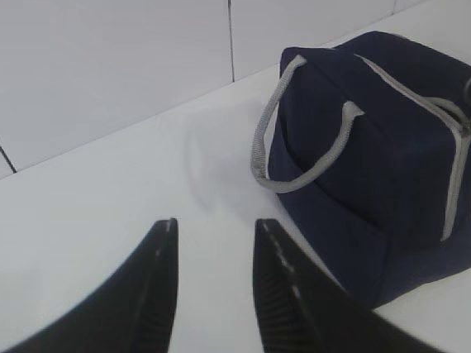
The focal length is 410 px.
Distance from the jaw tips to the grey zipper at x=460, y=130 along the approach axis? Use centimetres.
18.6 centimetres
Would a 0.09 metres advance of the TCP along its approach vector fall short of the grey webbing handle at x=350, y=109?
Yep
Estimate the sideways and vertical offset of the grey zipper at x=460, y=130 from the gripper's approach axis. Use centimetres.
Right by 18.3 centimetres, down by 2.8 centimetres
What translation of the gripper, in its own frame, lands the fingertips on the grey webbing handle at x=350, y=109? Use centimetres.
Right by 11.5 centimetres, down by 2.4 centimetres, forward by 22.5 centimetres
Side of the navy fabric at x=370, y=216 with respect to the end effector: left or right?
Right
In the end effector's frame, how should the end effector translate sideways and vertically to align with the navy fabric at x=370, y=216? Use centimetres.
Right by 13.3 centimetres, down by 11.0 centimetres
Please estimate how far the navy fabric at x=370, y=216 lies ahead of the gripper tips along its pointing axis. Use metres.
0.199 metres
